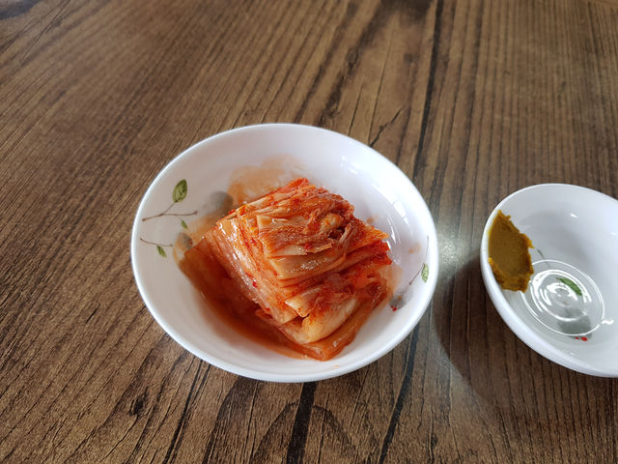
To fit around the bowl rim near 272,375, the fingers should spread 11.8 cm.
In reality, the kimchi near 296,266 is 8.6 cm wide.
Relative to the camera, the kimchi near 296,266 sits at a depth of 25.2 cm.
